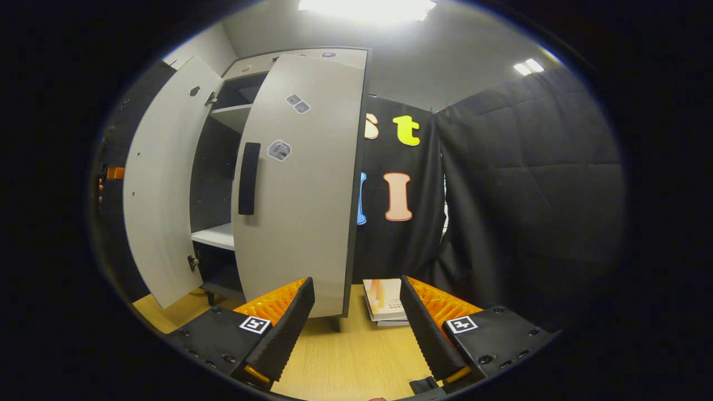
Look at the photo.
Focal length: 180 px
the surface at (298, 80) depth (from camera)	0.326 metres
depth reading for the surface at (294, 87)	0.326 metres
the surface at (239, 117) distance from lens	0.458 metres
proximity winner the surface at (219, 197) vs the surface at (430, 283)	the surface at (219, 197)
